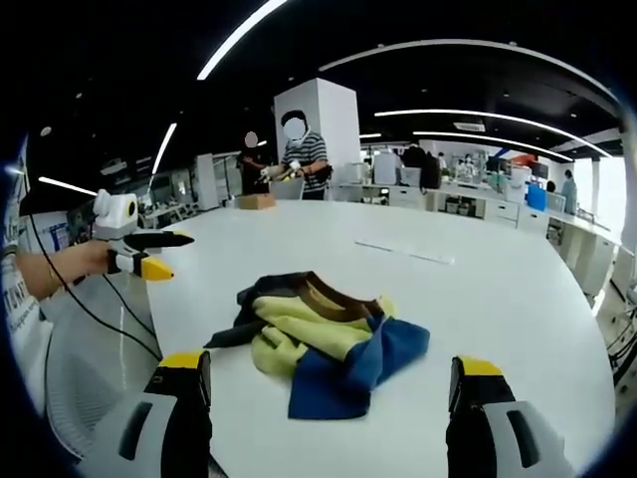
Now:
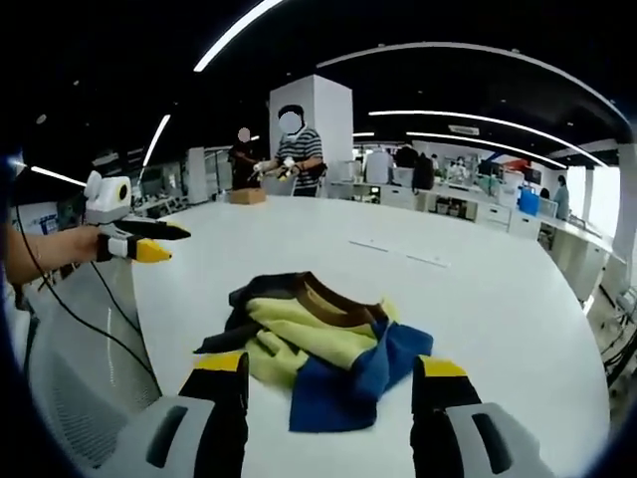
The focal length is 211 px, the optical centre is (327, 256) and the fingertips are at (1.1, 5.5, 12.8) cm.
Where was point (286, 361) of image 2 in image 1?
[286, 354]
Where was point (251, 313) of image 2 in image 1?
[257, 310]
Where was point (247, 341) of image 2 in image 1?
[253, 336]
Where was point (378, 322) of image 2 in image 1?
[374, 316]
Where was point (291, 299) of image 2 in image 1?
[294, 297]
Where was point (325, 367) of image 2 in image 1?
[324, 359]
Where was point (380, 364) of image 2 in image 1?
[374, 356]
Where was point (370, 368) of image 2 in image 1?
[363, 360]
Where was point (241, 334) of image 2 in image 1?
[248, 329]
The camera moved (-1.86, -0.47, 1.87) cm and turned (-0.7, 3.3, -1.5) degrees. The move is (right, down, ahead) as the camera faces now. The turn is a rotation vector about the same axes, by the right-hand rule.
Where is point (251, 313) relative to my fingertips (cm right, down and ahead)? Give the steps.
In image 1: (257, 310)
Lens distortion: small
With the camera's turn undone = (257, 310) rotated by (0.7, -3.3, 1.5) degrees = (242, 306)
Shift in x = 242 - 251 = -9 px, too small to triangulate
Depth ≈ 27.7 cm
Right of the camera ≈ -10.7 cm
Down from the camera ≈ 8.0 cm
Offset = (right, down, depth) - fingertips = (-10.7, 8.0, 27.7) - (1.1, 5.5, 12.8) = (-11.8, 2.5, 14.9) cm
Between the fingers? no
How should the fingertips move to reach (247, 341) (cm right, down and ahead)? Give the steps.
In image 1: (253, 336)
Lens distortion: too large to triangulate
Depth ≈ 26.0 cm
Right of the camera ≈ -11.0 cm
Down from the camera ≈ 11.6 cm
Offset = (right, down, depth) - fingertips = (-11.0, 11.6, 26.0) - (1.1, 5.5, 12.8) = (-12.1, 6.1, 13.2) cm
Between the fingers? no
